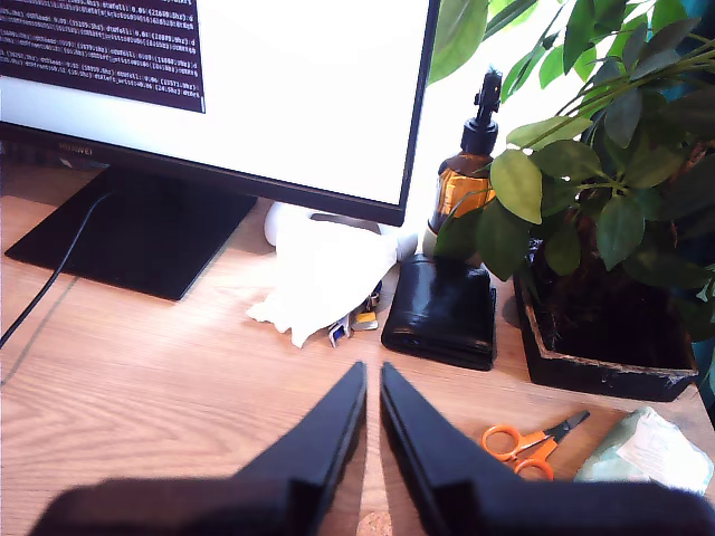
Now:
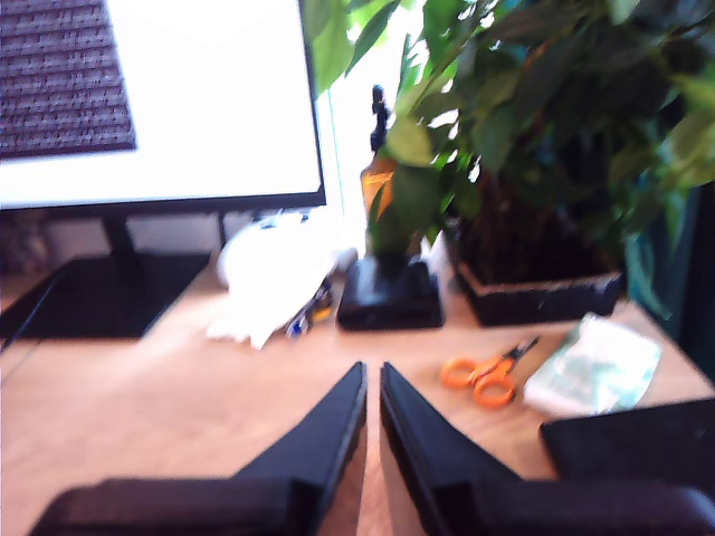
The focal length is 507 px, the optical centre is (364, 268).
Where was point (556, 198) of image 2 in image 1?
[664, 280]
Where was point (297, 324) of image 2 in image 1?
[342, 327]
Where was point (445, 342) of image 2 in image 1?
[491, 390]
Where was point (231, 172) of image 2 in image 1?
[304, 161]
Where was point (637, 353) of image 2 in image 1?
[689, 471]
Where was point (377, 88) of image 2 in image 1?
[493, 75]
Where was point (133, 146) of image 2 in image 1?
[199, 110]
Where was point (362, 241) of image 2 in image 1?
[424, 231]
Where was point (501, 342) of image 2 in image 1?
[550, 408]
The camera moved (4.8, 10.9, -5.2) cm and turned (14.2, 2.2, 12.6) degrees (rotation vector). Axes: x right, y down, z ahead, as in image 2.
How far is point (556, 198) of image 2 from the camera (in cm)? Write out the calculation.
Same point in image 1: (664, 280)
Lens distortion: small
With the camera's turn undone = (664, 280) rotated by (-14.2, -2.2, -12.6) degrees = (653, 341)
Shift in y = 341 − 198 = 143 px
Pixels from centre = 341 − 268 = 73 px
Depth = (focal length × move down − pixels from centre × move ahead) / shift = (507 × 10.9 − 73 × (-5.2)) / 143 = (5526.3 − (-379.6)) / 143 = 5905.9 / 143 = 41.3 cm
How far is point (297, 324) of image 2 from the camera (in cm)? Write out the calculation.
Same point in image 1: (342, 327)
Lens distortion: small
With the camera's turn undone = (342, 327) rotated by (-14.2, -2.2, -12.6) degrees = (349, 466)
Shift in y = 466 − 324 = 142 px
Pixels from centre = 466 − 268 = 198 px
Depth = (focal length × move down − pixels from centre × move ahead) / shift = (507 × 10.9 − 198 × (-5.2)) / 142 = (5526.3 − (-1029.6)) / 142 = 6555.9 / 142 = 46.2 cm
